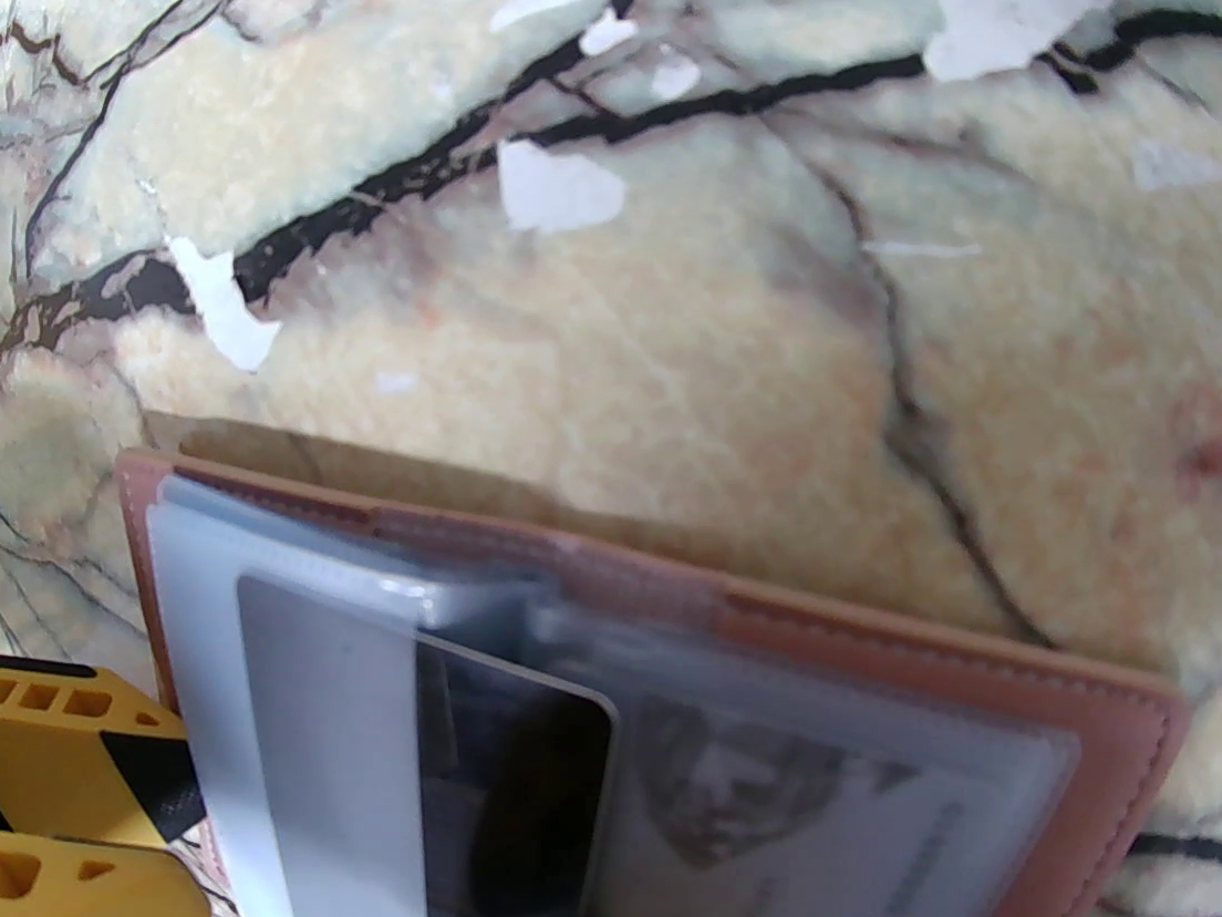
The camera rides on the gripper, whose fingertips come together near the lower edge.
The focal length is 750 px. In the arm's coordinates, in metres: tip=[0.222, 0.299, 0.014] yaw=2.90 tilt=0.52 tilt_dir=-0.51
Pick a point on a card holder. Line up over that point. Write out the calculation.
Card holder: at (751, 615)
Where the gripper would land: (524, 905)
Offset right in the image ≈ 0.021 m
Offset up in the image ≈ 0.044 m
Image right, in the arm's axes = (cos(yaw), sin(yaw)) = (cos(2.90), sin(2.90)) = (-0.971, 0.239)
Image up, in the arm's axes = (-sin(yaw), cos(yaw)) = (-0.239, -0.971)
Move = offset right × image right + offset up × image up = 0.021 × (-0.971, 0.239) + 0.044 × (-0.239, -0.971) = (-0.031, -0.038) m
Target = tip + move = (0.222, 0.299) + (-0.031, -0.038) = (0.191, 0.261) m
Distance to move = √((-0.031)² + (-0.038)²) = 0.049 m
Already lined up (within 0.02 m)? 0.049 ≥ 0.02, so no
